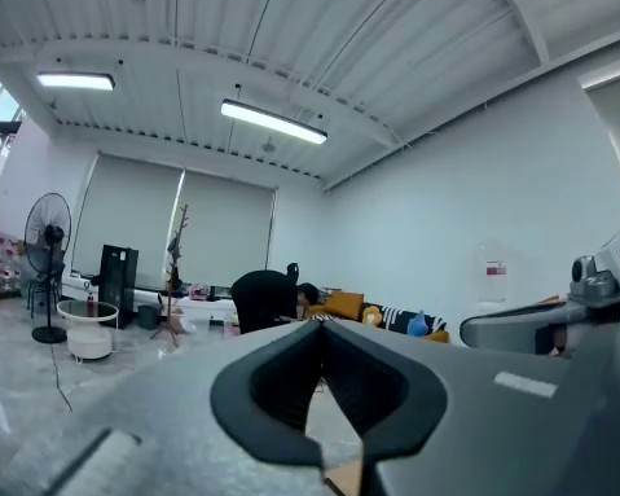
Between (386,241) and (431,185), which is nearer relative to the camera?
(431,185)

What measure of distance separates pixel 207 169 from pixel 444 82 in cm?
365.7

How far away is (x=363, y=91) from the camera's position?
1.683 m

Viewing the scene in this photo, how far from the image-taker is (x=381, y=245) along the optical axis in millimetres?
2522

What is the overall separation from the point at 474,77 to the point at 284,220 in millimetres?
3473

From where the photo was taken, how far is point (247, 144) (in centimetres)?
292.9

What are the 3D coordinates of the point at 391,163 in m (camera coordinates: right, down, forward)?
(1.141, -1.172, 2.459)

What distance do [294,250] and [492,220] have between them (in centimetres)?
306.0

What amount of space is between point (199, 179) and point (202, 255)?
4.537 ft

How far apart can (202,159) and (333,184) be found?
2.475 meters

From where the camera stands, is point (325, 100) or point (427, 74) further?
point (325, 100)

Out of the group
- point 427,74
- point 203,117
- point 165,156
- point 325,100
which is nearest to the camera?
point 427,74

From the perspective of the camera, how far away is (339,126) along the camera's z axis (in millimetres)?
2294

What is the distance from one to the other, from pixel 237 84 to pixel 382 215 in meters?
2.437

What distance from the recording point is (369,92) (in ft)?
5.516

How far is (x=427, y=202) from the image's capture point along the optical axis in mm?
1933

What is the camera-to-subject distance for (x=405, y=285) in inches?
82.75

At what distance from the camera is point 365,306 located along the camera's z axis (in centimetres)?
258.9

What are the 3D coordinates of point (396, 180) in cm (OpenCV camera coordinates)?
(114.8, -88.4, 235.9)

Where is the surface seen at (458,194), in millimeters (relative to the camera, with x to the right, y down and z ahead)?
(1477, -506, 1603)

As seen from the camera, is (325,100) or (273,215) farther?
(273,215)

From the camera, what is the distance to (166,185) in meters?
2.954

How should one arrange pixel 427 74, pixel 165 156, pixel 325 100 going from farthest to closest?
pixel 165 156, pixel 325 100, pixel 427 74
